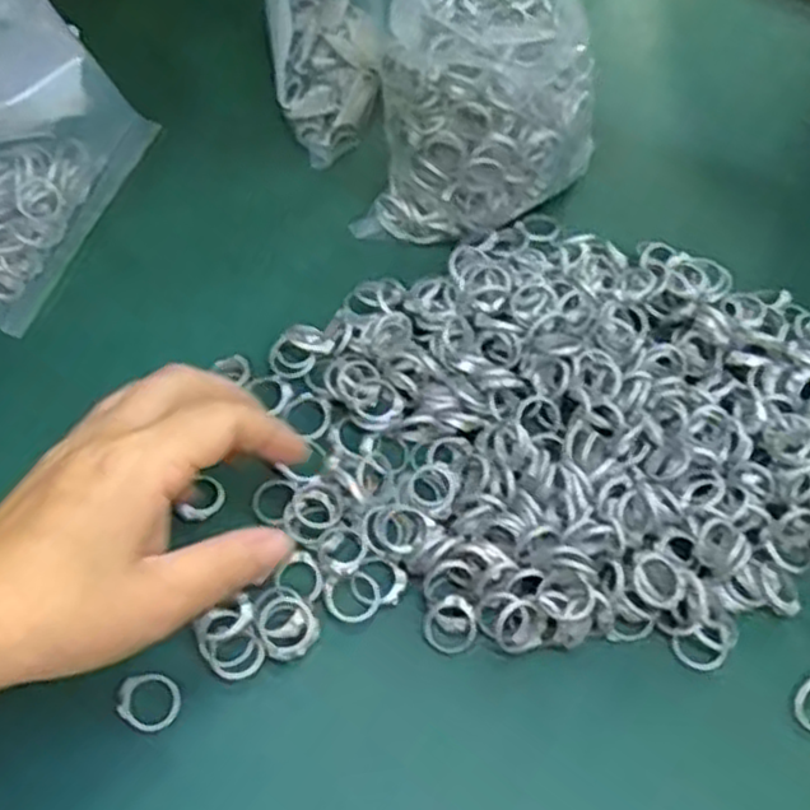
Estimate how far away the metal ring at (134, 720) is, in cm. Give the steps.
Edge pixels: (116, 703), (182, 703)
Physical size ≈ 2.4 cm
Apparent size = 182 - 116 = 66 px
Focal length ≈ 910 px
Distance from the camera = focal length * physical size / apparent size = 910 * 2.4 / 66 = 33.1 cm
